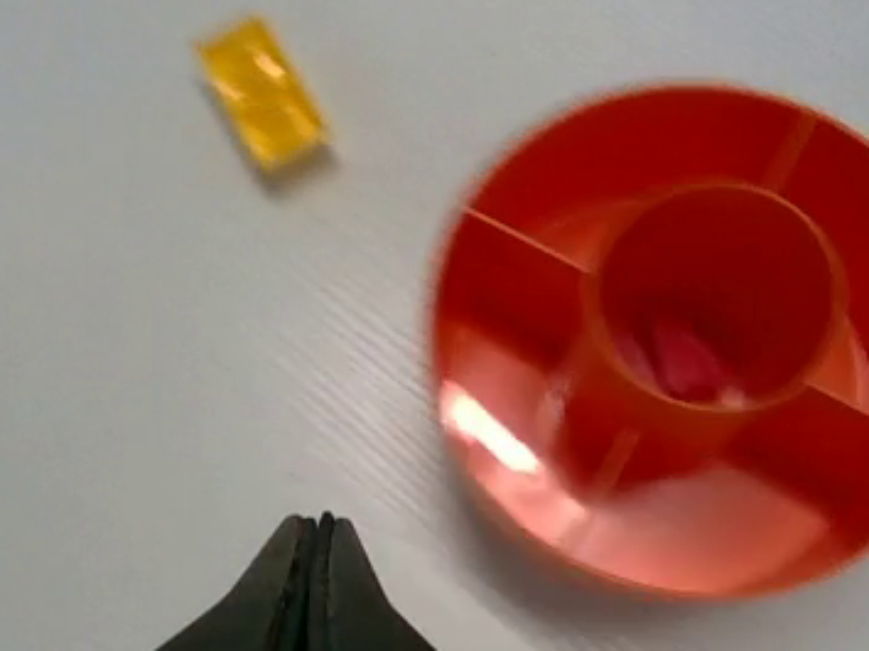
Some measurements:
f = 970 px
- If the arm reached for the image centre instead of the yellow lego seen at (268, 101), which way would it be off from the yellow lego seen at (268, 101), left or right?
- Right
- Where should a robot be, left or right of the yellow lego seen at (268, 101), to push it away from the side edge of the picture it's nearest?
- Left
